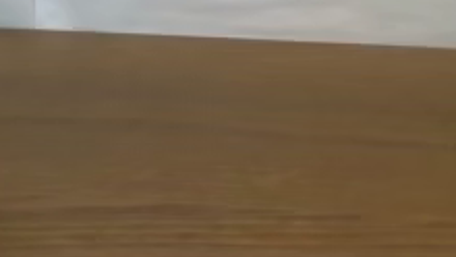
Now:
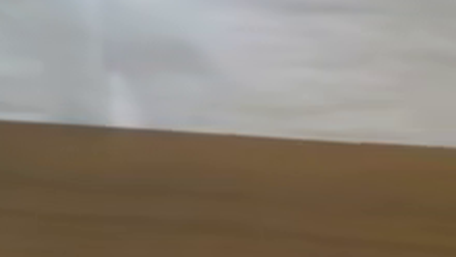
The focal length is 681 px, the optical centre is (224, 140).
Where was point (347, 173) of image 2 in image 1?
[284, 71]
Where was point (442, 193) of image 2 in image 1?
[380, 89]
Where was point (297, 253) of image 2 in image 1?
[233, 150]
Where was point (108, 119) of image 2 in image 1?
[35, 21]
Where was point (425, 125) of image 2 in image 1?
[363, 22]
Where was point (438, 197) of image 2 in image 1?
[375, 93]
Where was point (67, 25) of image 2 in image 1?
out of view
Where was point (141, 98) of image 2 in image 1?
out of view
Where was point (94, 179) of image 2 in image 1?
[20, 82]
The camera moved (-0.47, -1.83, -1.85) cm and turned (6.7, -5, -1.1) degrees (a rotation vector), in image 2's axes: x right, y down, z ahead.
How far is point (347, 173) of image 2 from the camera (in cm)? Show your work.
Match in image 1: (284, 71)
Lens distortion: small
With the camera's turn undone = (284, 71) rotated by (-6.7, 5, 1.1) degrees = (345, 152)
Disparity in y = 152 − 173 = -21 px
Pixels from centre = 152 − 140 = 12 px
Depth = (focal length × move down − pixels from centre × move ahead) / disparity = (681 × (-1.83) − 12 × (-1.85)) / (-21) = (-1246.23 − (-22.2)) / (-21) = -1224.03 / (-21) = 58.3 cm
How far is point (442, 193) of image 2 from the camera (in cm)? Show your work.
Match in image 1: (380, 89)
Lens distortion: small
With the camera's turn undone = (380, 89) rotated by (-6.7, 5, 1.1) degrees = (444, 172)
Disparity in y = 172 − 193 = -21 px
Pixels from centre = 172 − 140 = 32 px
Depth = (focal length × move down − pixels from centre × move ahead) / disparity = (681 × (-1.83) − 32 × (-1.85)) / (-21) = (-1246.23 − (-59.2)) / (-21) = -1187.03 / (-21) = 56.5 cm
